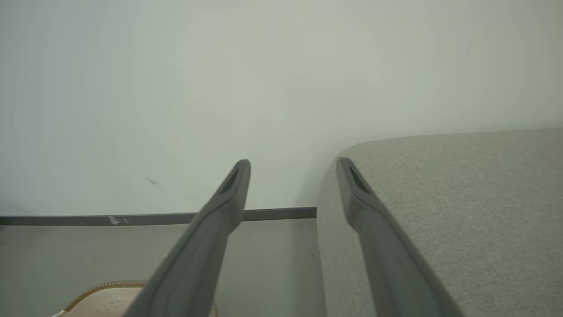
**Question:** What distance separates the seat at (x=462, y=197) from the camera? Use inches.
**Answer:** 9 inches.

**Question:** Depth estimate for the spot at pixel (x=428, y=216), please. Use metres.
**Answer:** 0.23 metres.

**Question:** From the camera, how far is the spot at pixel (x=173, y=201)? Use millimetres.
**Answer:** 652 millimetres.

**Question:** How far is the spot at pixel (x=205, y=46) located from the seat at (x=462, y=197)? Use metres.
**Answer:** 0.47 metres.

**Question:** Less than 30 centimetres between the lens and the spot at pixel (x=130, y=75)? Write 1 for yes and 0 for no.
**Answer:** 0

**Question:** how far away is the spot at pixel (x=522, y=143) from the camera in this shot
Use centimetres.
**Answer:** 31 centimetres.

